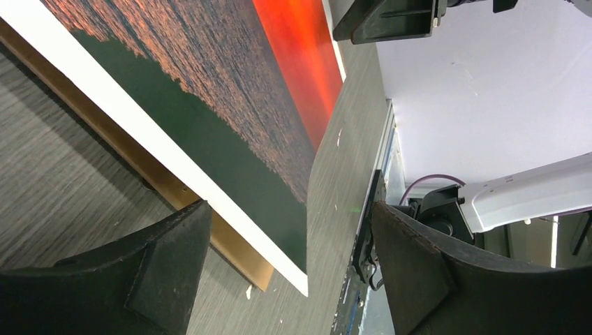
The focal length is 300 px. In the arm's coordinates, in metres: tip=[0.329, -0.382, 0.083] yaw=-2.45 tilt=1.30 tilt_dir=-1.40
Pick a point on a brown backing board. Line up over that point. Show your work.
Brown backing board: at (230, 241)
Where the gripper would land: (203, 205)
Error right in the picture ≈ 0.027 m
Error up in the picture ≈ -0.024 m
Picture right, in the arm's axes = (cos(yaw), sin(yaw)) = (cos(-2.45), sin(-2.45)) = (-0.770, -0.638)
Picture up, in the arm's axes = (-sin(yaw), cos(yaw)) = (0.638, -0.770)
Move = error right × picture right + error up × picture up = 0.027 × (-0.770, -0.638) + (-0.024) × (0.638, -0.770) = (-0.036, 0.001) m
New position = tip + move = (0.329, -0.382) + (-0.036, 0.001) = (0.293, -0.381) m
Distance to move = √((-0.036)² + 0.001²) = 0.036 m
Lined up before moving (within 0.02 m)? 0.036 ≥ 0.02, so no
